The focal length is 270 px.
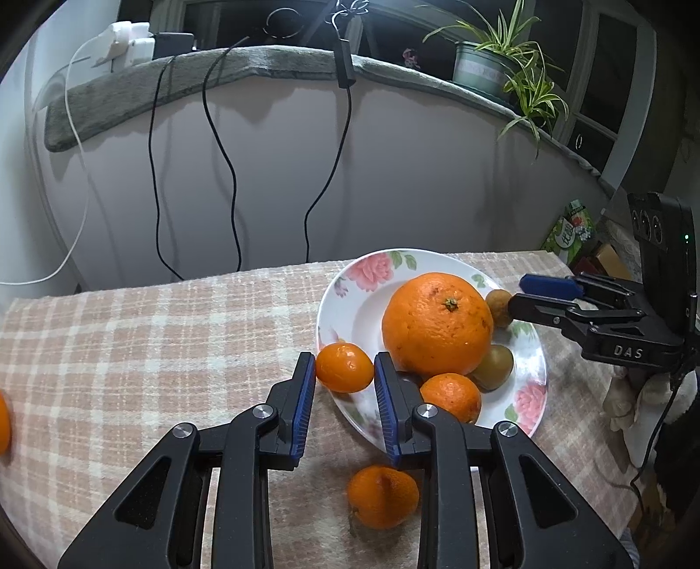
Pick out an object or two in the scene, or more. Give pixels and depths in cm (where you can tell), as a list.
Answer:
- floral plate [350,302]: 18.5 cm
- greenish kiwi [494,367]: 15.7 cm
- loose mandarin [4,423]
- padded ledge [262,66]: 20.9 cm
- smaller mandarin [450,396]: 11.6 cm
- potted spider plant [495,66]

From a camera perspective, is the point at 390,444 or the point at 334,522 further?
the point at 334,522

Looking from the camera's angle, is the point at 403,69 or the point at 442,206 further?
the point at 442,206

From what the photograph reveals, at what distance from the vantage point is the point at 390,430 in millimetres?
75

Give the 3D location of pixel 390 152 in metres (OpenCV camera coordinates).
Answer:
(0.068, -0.206, 0.360)

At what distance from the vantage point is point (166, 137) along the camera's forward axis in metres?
0.239

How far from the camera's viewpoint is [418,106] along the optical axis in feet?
1.014

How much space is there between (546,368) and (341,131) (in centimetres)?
35.3

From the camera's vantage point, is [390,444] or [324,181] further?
[324,181]

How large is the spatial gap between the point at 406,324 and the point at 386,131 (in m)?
0.308

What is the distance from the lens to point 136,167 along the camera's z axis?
246 mm

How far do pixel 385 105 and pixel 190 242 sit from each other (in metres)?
0.349

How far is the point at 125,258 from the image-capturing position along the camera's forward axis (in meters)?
0.326

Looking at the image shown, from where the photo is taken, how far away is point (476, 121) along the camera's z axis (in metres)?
0.344

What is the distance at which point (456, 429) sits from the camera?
0.222ft

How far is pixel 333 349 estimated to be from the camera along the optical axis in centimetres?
12.2

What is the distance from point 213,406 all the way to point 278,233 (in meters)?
0.314

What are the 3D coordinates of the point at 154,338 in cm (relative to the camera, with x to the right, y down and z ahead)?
(-13.8, 3.4, 15.8)
